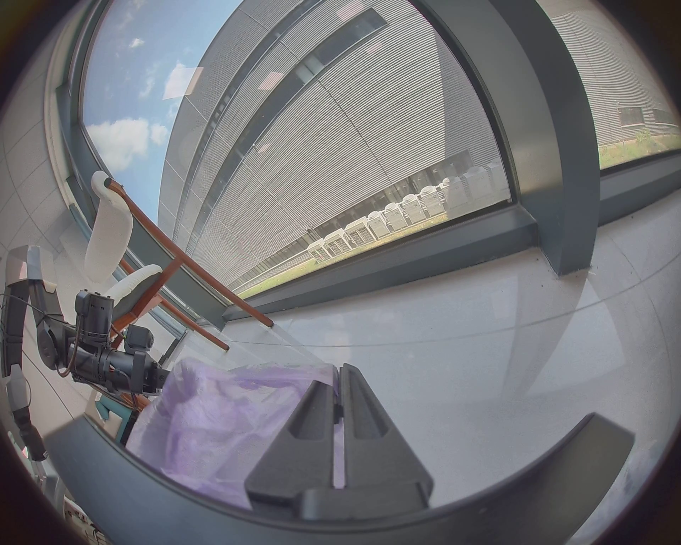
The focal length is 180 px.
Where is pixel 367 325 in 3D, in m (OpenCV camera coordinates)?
(0.057, 0.105, 0.359)

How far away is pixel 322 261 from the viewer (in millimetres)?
553

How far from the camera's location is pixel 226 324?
1011mm

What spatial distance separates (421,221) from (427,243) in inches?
2.90

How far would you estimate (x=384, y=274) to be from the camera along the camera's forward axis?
37.6cm

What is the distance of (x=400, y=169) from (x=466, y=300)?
26.0 cm

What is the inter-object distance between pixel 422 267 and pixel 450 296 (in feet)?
0.253

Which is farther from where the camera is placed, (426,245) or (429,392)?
(426,245)

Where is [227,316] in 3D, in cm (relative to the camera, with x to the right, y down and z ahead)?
(-65.8, 25.6, 97.4)

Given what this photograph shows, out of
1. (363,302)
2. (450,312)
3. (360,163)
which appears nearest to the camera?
(450,312)

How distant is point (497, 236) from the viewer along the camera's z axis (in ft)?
0.779

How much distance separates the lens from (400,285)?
375 mm

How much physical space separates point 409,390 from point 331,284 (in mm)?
301

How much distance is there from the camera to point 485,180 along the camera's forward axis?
25.4 centimetres

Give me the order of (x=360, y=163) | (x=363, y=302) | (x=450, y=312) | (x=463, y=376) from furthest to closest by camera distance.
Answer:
(x=363, y=302), (x=360, y=163), (x=450, y=312), (x=463, y=376)

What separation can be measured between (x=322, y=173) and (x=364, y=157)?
3.92 inches

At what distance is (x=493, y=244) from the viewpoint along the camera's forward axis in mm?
247

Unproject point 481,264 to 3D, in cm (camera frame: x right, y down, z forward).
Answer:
(25.4, -1.6, 27.6)

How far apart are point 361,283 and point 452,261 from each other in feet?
0.650

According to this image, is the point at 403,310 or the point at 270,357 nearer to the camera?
the point at 403,310

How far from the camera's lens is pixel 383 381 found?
0.252m

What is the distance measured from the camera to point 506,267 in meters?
0.238

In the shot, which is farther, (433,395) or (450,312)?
(450,312)
